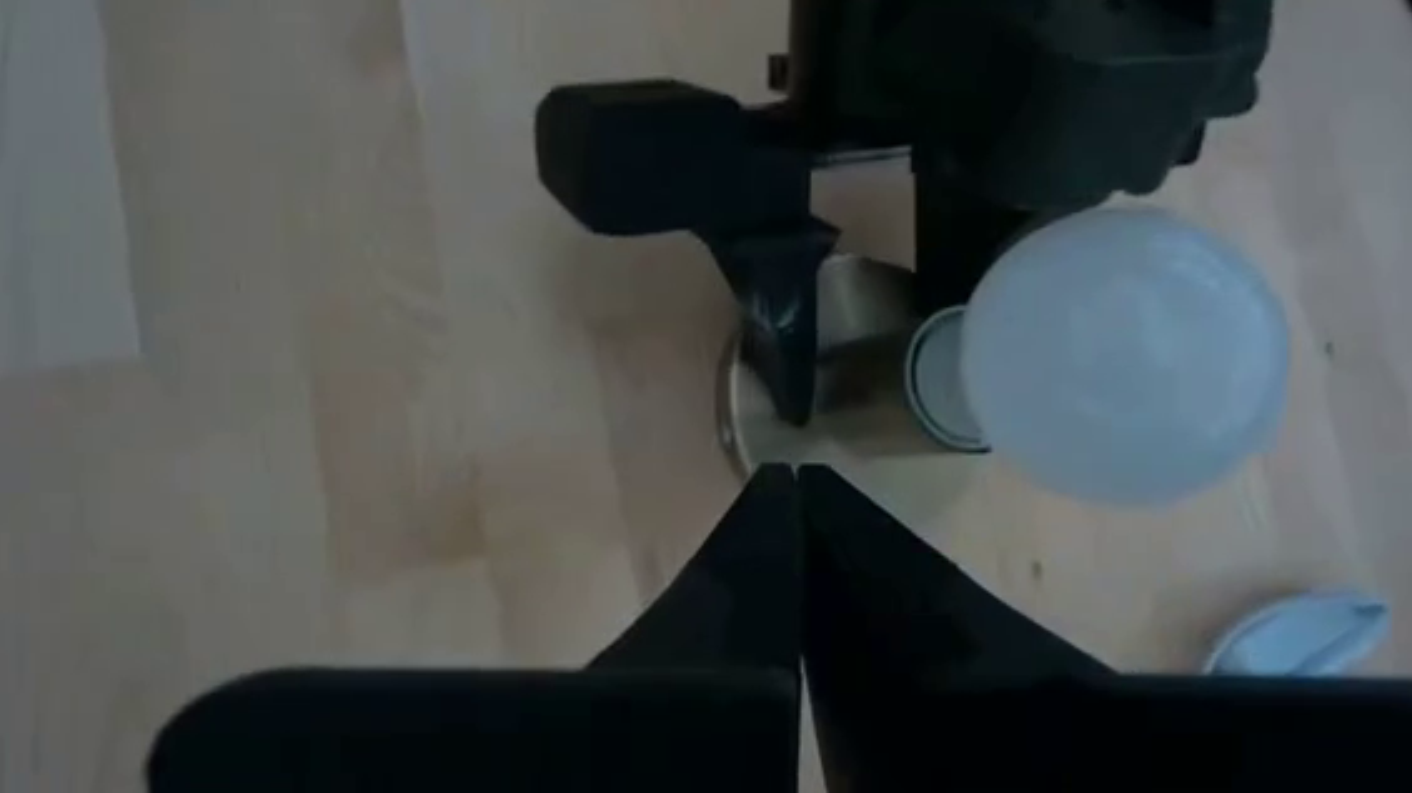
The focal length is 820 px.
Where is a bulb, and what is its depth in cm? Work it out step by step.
Pixel: (1122, 356)
Edges: (975, 294), (1278, 420)
Apparent size = √((1278 - 975)² + (420 - 294)²) = 328 px
Physical size ≈ 5.7 cm
Depth = focal length · physical size / apparent size = 820 · 5.7 / 328 = 14.2 cm
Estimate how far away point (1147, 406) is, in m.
0.15
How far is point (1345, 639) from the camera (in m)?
0.30
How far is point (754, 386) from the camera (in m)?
0.27
